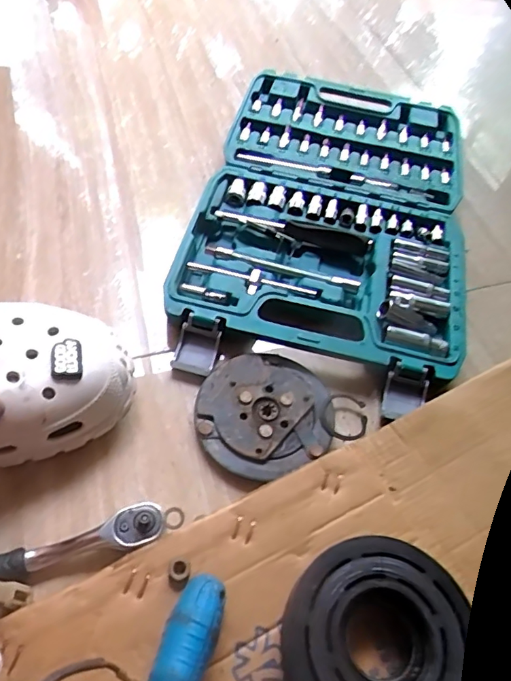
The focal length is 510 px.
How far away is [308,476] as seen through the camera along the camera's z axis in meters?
0.348

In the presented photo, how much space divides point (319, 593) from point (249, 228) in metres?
0.314

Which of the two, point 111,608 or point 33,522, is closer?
point 111,608

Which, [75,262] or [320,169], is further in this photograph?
[320,169]

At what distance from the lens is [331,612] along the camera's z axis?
0.272m

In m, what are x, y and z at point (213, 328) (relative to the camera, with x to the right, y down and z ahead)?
(-0.034, -0.010, 0.405)

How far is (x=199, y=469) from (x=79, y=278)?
0.670ft

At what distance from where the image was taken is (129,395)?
358 mm

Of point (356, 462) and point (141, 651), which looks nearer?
point (141, 651)

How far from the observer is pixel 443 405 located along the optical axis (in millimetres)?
384

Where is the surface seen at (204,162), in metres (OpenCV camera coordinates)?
(-0.055, -0.193, 0.552)

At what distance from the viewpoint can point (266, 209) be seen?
48.5cm

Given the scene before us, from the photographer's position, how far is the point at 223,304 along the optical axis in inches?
16.30

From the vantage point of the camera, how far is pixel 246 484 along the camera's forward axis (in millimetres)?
350

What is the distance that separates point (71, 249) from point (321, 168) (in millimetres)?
263

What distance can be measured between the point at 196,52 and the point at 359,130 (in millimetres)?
280

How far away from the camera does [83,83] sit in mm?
626

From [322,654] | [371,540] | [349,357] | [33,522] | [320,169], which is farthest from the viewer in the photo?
[320,169]

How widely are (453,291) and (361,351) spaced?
0.361ft

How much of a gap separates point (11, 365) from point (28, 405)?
29 mm

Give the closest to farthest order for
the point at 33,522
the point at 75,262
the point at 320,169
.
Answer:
the point at 33,522 < the point at 75,262 < the point at 320,169

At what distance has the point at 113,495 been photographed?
0.342 meters

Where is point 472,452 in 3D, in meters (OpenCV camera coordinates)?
(0.155, 0.080, 0.363)
